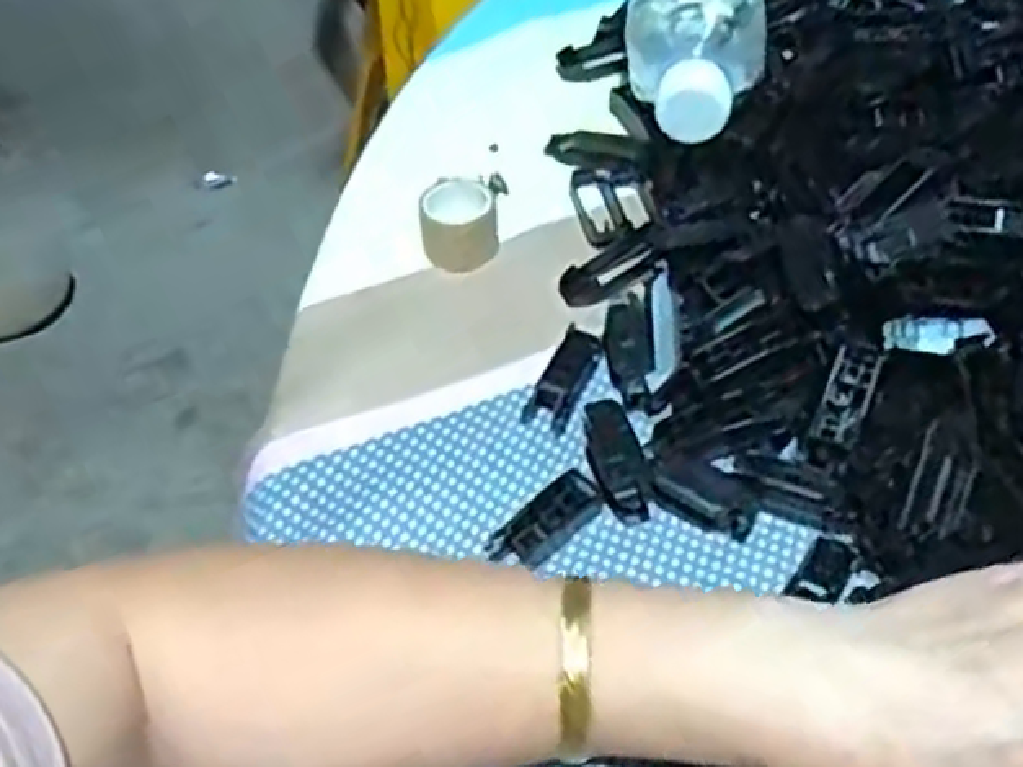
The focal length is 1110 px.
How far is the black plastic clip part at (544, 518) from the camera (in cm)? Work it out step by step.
Edge pixels: (495, 561), (588, 477)
Real size ≈ 4.6 cm
Size in the image = √((588 - 495)² + (561 - 477)²) = 125 px
Depth = focal length · real size / size in the image = 1110 · 4.6 / 125 = 40.8 cm
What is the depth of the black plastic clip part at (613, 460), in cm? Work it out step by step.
Edge pixels: (593, 402), (641, 520)
Real size ≈ 4.8 cm
Size in the image = √((641 - 593)² + (520 - 402)²) = 127 px
Depth = focal length · real size / size in the image = 1110 · 4.8 / 127 = 42.0 cm
